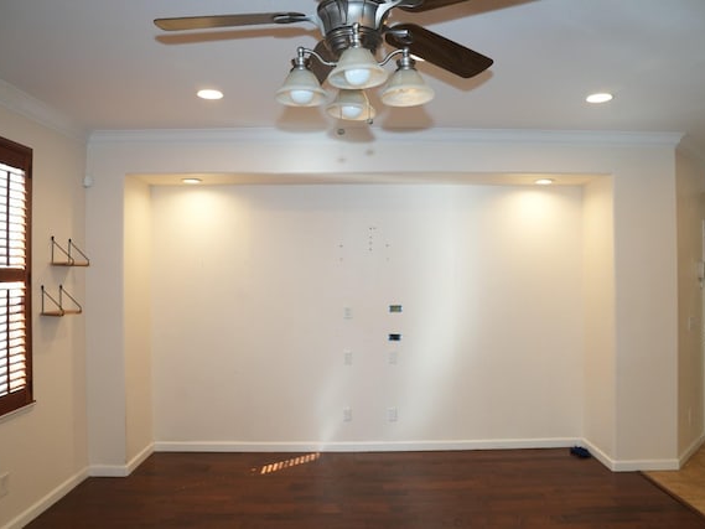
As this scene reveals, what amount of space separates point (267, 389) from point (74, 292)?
1.65 meters

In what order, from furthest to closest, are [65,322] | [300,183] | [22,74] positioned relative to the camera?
[300,183] > [65,322] > [22,74]

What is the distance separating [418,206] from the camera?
421 centimetres

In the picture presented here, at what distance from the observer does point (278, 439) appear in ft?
13.7

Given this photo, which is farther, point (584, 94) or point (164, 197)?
point (164, 197)

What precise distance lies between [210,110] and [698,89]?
296 centimetres

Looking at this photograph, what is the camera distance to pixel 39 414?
3.18 m

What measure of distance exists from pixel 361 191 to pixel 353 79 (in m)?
2.70

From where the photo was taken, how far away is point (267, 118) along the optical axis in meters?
3.42

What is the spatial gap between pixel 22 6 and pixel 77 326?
2316 mm

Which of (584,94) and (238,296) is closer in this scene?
(584,94)

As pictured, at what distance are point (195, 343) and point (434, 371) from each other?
6.73 feet

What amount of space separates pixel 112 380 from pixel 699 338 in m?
4.75

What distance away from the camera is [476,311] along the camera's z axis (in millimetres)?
4204

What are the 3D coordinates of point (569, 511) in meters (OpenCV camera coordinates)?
(1.40, 1.59, 3.15)

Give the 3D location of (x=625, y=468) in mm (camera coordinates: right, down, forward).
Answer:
(2075, 1556, 3694)

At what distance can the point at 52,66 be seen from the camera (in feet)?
8.39

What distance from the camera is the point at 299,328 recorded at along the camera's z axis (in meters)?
4.21

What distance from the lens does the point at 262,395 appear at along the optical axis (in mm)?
4189

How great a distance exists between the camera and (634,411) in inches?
146

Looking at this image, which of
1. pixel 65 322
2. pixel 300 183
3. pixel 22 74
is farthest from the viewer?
pixel 300 183

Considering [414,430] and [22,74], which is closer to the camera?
[22,74]

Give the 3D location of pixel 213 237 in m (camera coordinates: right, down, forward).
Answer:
(-1.18, -0.23, 4.21)
